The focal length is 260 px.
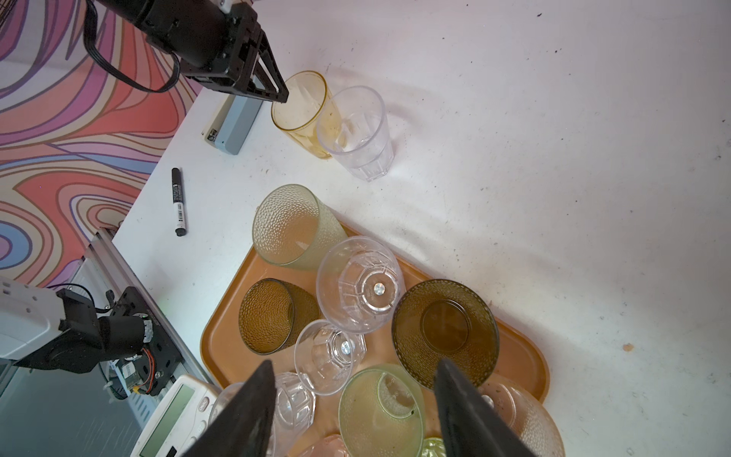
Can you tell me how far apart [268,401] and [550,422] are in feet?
0.64

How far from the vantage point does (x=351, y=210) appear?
0.36 metres

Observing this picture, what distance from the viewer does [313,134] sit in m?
0.32

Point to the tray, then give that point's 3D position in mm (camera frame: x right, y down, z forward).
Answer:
[221, 336], at (-194, 153, 387)

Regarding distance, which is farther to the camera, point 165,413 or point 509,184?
point 165,413

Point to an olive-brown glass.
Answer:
(442, 328)

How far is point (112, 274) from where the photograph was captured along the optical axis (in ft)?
1.73

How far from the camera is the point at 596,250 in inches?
9.84

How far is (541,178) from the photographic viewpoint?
0.28m

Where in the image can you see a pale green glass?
(379,412)

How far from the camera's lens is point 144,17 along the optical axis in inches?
8.14

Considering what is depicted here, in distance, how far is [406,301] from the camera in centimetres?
20.7

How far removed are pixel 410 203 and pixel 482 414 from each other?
280 millimetres

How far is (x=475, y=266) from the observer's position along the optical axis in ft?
0.94

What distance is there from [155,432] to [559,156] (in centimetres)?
59.1

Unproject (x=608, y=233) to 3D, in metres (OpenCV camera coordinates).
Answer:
(0.253, 0.005, 0.250)

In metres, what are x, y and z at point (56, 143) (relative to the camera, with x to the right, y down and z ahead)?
(-0.562, -0.152, 0.489)

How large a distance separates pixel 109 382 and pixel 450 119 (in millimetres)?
684

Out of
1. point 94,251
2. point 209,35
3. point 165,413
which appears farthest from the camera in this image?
point 94,251

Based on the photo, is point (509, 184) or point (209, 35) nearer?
point (209, 35)
